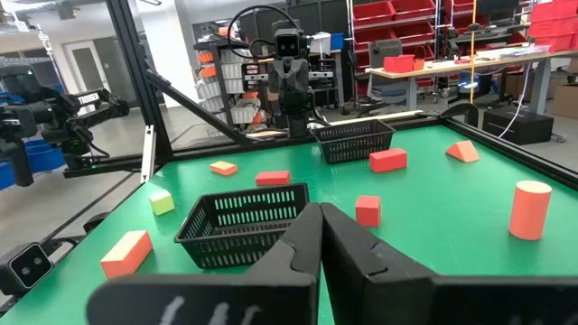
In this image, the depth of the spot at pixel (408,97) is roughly 2.87 meters.
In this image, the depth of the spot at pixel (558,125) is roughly 2.90 meters.
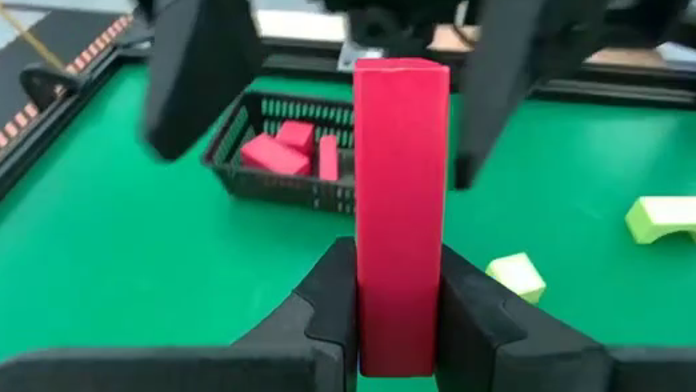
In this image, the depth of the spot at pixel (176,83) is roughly 0.10 meters.
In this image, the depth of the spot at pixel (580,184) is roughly 0.42 meters.
